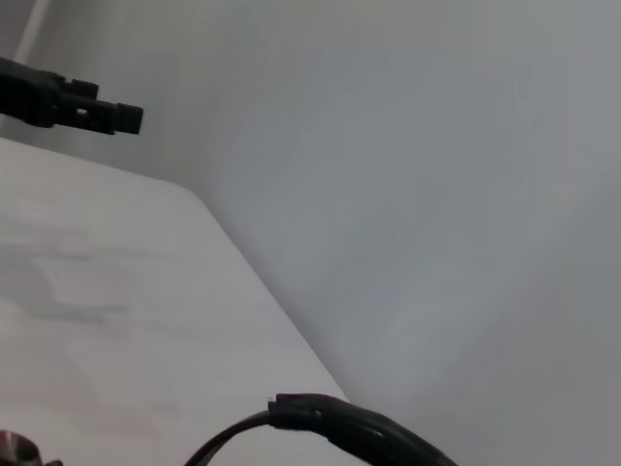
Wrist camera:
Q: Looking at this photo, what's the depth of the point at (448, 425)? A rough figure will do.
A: Around 51 cm
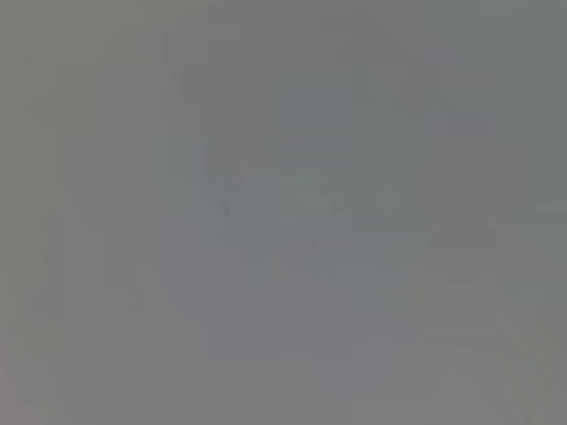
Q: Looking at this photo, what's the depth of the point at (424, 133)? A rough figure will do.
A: Around 29 cm
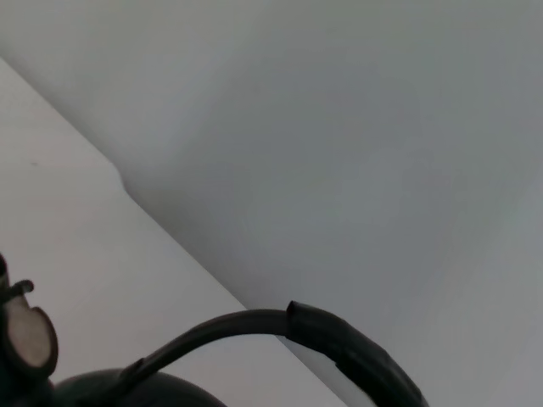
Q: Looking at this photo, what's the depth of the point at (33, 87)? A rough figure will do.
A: Around 60 cm
